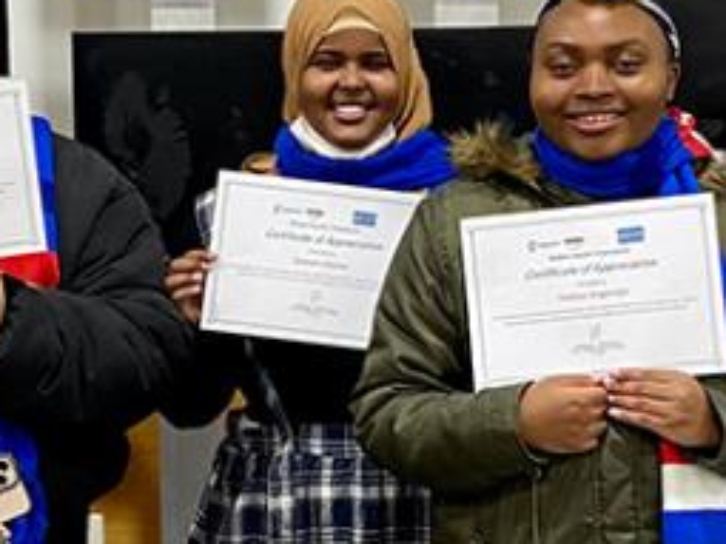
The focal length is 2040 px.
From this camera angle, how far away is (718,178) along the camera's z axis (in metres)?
2.72

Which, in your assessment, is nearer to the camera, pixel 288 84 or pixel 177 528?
pixel 288 84

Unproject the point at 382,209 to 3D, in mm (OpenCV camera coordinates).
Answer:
(28, -87, 2864)

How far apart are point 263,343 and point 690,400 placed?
2.22ft

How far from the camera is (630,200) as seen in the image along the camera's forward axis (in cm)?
262

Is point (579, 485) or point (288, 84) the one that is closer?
point (579, 485)

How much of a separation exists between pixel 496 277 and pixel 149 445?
1.48 m

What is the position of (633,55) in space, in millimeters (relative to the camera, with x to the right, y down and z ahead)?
(346, -276, 2627)

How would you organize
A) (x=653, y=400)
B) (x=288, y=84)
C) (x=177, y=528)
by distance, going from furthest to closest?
(x=177, y=528)
(x=288, y=84)
(x=653, y=400)

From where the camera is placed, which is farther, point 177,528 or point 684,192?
point 177,528

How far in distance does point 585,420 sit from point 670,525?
0.17 m

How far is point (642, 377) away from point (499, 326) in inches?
7.5

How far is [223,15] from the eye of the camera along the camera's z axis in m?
3.90

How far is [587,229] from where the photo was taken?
2.57 metres

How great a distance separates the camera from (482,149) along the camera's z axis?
2.69 meters

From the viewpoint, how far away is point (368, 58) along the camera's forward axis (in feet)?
9.63

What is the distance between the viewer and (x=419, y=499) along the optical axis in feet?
9.49

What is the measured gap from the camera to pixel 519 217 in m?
2.58

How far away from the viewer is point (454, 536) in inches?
103

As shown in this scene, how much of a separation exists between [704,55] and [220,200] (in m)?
1.18

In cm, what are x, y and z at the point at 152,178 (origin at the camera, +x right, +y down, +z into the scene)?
(-39, -17, 376)

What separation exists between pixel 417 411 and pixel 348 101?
591 mm

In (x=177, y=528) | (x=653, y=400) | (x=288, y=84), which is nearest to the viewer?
(x=653, y=400)
